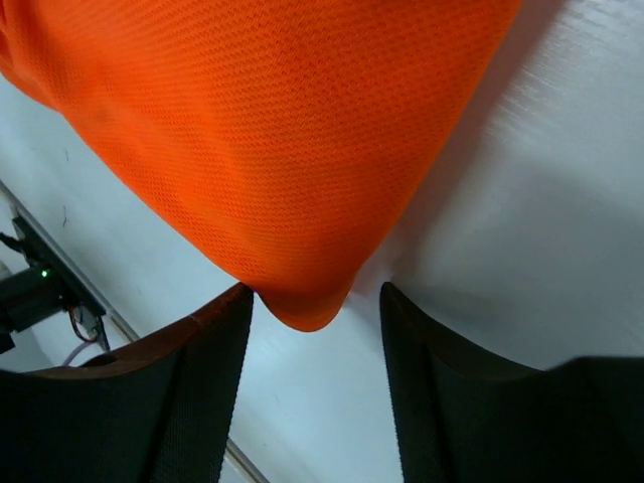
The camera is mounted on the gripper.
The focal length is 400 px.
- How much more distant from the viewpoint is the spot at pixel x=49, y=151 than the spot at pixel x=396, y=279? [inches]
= 7.1
